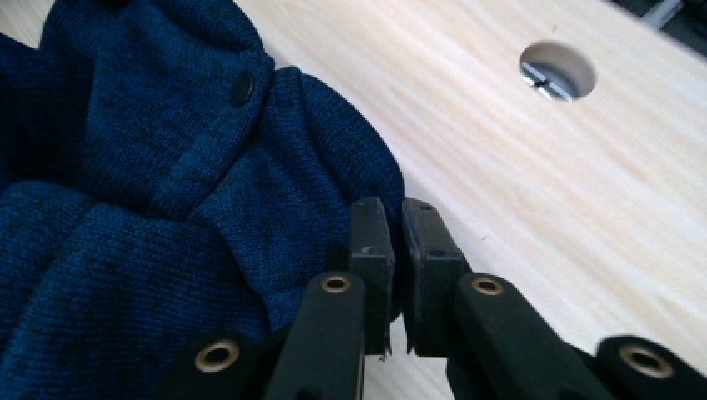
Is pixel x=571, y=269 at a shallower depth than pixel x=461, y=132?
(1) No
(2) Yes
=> 2
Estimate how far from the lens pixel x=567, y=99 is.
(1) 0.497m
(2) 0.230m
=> 2
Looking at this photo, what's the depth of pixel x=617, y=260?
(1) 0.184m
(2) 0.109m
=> 1
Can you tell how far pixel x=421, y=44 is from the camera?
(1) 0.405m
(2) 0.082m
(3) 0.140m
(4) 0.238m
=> 4
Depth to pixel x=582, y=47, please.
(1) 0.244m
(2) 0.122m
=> 1
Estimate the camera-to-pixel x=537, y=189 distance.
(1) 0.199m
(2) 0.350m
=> 1
